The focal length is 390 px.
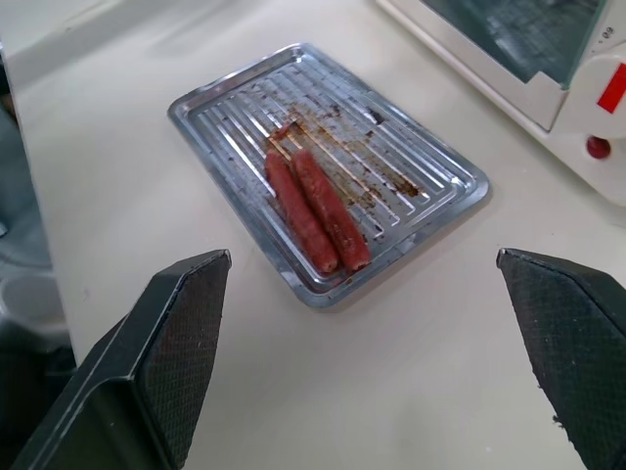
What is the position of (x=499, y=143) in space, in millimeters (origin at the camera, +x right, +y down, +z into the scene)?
(129, -62, 260)

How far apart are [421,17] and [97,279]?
29.5cm

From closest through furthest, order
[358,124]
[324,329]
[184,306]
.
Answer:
[184,306] → [324,329] → [358,124]

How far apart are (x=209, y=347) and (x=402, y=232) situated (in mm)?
172

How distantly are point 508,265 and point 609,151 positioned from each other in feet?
0.463

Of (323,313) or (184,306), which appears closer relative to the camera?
(184,306)

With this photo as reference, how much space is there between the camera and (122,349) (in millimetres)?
61

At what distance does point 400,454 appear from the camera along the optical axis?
16.8cm

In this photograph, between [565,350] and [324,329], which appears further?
[324,329]

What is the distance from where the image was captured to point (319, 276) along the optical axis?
226mm

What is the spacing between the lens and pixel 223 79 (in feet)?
1.114

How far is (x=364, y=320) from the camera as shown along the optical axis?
20.9 centimetres

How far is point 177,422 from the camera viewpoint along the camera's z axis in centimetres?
6.7

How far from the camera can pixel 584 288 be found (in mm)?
71

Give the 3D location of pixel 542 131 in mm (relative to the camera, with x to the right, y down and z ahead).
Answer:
(132, -59, 216)

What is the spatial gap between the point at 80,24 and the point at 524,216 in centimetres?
51.1

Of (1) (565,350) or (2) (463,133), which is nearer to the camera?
(1) (565,350)

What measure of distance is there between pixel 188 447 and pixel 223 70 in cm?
34.9

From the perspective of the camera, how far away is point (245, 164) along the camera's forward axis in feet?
0.937

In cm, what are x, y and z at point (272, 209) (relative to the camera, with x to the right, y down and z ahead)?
(-2.4, -1.8, 25.8)

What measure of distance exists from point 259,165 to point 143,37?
0.250m

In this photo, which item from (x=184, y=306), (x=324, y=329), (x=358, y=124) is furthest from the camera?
(x=358, y=124)

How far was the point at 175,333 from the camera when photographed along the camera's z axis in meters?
0.068
